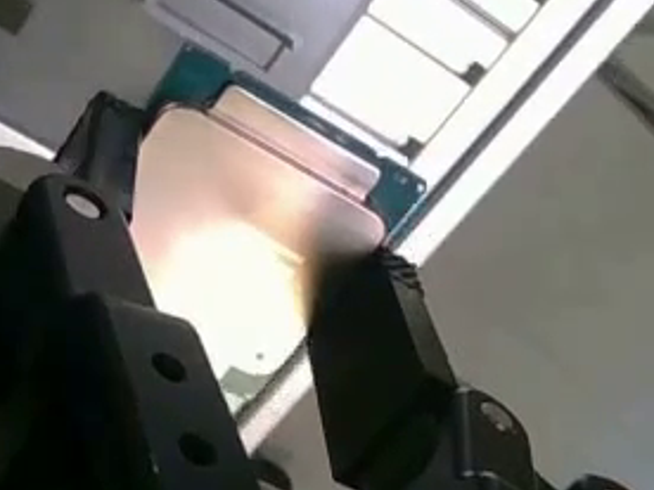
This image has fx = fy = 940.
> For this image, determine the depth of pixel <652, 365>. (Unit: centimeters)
roughly 159.3 cm
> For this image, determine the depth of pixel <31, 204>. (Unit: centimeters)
roughly 10.3 cm
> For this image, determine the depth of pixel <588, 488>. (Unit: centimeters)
roughly 11.7 cm
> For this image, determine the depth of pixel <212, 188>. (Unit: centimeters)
roughly 14.2 cm
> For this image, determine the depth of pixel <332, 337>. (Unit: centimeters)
roughly 15.2 cm
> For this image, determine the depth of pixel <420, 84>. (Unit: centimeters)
roughly 38.7 cm
